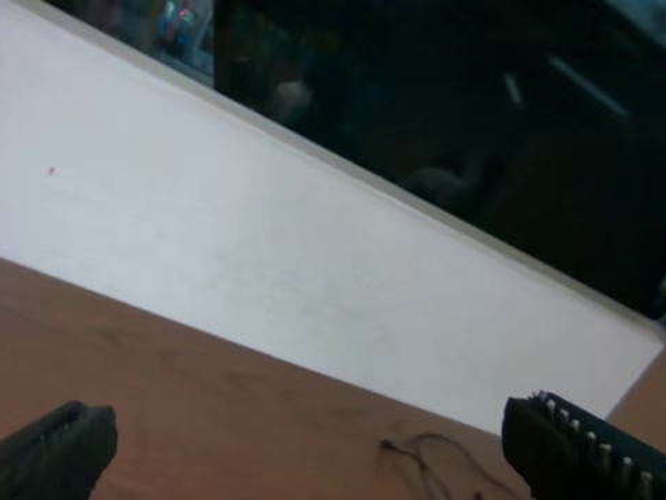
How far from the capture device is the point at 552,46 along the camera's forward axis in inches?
33.80

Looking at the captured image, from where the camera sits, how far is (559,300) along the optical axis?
94.0 centimetres

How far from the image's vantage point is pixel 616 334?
1.00 meters

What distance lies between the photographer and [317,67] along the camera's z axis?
0.78m

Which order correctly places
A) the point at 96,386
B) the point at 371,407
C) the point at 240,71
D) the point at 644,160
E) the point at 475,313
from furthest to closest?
the point at 644,160, the point at 475,313, the point at 371,407, the point at 240,71, the point at 96,386

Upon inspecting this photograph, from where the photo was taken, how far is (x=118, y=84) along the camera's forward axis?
636 millimetres

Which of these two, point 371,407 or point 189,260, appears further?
point 371,407

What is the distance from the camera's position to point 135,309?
74.5cm

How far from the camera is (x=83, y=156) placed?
2.156 feet

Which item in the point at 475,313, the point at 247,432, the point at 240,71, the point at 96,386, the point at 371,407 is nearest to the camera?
the point at 96,386

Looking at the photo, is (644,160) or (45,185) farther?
(644,160)

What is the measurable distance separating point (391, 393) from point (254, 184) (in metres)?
0.51

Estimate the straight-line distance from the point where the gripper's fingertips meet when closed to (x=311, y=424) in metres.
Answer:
0.66

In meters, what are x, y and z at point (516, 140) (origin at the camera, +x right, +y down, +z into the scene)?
(0.359, -0.214, 0.903)

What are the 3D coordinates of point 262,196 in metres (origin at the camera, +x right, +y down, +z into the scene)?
(-0.116, -0.087, 0.734)

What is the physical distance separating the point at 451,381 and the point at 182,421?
0.58 m

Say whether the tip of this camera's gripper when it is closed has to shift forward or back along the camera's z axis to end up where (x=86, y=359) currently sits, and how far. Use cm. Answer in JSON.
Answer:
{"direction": "forward", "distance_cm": 49.6}

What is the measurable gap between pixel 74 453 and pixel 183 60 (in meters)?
0.76

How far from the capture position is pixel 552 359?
991 mm

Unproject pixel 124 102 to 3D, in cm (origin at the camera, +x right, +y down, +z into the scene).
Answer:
(-30.7, -21.7, 64.5)

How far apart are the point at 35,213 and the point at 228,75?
37.7cm

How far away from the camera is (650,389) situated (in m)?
1.01

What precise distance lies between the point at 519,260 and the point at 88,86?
80.2cm

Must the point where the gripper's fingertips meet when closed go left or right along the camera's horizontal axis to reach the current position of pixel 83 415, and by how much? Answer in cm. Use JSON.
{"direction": "left", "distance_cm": 4.0}

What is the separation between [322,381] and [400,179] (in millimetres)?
407

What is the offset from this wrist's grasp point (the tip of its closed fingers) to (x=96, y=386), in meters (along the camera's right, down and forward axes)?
(-0.299, 0.141, 0.464)

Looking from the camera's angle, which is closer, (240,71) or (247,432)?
(247,432)
